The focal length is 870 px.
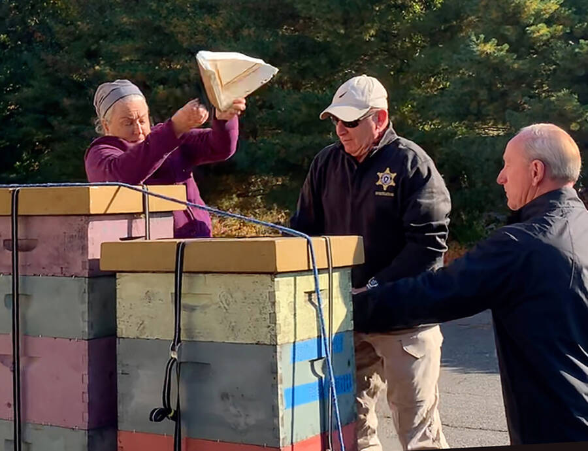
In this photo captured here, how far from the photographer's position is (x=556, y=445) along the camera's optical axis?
2639mm

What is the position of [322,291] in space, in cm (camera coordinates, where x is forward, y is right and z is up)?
(239, 8, -18)

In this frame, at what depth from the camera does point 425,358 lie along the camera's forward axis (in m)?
3.53

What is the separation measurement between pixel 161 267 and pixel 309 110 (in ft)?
36.4

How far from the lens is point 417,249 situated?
3492 mm

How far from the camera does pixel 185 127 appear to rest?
3.10 meters

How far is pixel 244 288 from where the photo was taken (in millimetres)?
2207

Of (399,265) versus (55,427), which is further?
(399,265)

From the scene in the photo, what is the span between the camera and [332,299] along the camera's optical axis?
243cm

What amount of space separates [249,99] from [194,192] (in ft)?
36.0

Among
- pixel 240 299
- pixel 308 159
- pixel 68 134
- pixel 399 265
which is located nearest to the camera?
pixel 240 299

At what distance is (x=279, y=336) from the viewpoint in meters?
2.19

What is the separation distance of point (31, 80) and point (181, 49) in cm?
347

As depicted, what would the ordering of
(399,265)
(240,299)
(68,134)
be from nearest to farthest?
(240,299)
(399,265)
(68,134)

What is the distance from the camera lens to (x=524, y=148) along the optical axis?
9.43 feet

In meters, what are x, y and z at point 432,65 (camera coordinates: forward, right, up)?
(12.77, 2.02, 2.34)

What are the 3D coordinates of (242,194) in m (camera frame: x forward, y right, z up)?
(15.62, -0.92, 0.56)

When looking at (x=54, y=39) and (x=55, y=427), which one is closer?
(x=55, y=427)

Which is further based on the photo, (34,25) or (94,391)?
(34,25)

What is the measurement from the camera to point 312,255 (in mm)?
2303

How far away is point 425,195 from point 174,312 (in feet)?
5.07

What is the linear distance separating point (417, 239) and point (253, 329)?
1.45 metres

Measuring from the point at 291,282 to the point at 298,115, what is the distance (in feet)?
36.7
